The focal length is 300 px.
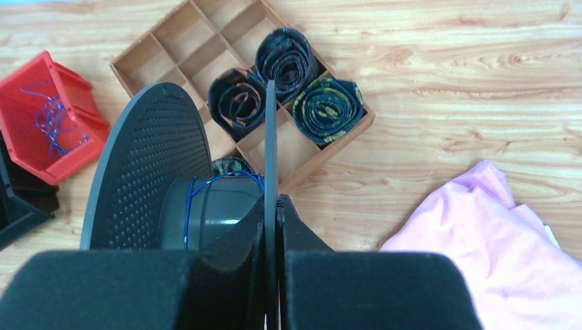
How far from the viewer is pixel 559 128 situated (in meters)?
0.388

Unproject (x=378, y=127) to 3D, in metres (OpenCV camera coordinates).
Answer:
(0.132, -0.052, 0.432)

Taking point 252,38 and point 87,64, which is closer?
point 252,38

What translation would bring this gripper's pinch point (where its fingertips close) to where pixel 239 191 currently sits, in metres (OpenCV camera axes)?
(-0.022, -0.004, 0.017)

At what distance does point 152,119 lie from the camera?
0.482 ft

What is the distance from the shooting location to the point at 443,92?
1.390ft

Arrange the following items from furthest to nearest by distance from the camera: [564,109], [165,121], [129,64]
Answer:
[129,64], [564,109], [165,121]

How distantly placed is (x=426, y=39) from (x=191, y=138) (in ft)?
1.332

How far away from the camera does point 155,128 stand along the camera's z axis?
0.495 ft

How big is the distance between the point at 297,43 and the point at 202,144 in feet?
0.879

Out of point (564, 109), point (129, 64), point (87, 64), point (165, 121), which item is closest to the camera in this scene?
point (165, 121)

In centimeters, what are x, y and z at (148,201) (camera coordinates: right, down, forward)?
(-6.8, 1.9, 14.3)

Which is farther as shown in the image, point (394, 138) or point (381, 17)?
point (381, 17)

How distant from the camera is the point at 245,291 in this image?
5.4 centimetres

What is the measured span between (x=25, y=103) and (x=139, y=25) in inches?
9.53

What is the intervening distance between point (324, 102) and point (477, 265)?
280mm

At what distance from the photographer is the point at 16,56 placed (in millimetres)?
589

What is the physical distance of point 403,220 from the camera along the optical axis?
1.322ft

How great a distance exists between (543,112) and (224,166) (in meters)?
0.435

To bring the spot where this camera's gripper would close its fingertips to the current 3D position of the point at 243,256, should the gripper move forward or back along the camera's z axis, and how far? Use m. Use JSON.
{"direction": "back", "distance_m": 0.076}

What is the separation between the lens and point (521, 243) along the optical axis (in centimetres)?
34.4

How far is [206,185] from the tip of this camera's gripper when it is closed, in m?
0.046

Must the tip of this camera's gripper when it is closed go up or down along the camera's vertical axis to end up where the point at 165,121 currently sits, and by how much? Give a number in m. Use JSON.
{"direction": "up", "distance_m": 0.042}

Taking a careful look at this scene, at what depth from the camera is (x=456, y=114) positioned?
415 millimetres

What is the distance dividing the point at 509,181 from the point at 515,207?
3.8cm

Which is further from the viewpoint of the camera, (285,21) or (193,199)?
(285,21)

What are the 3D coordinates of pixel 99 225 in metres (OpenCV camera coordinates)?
(-0.070, 0.023, 0.108)
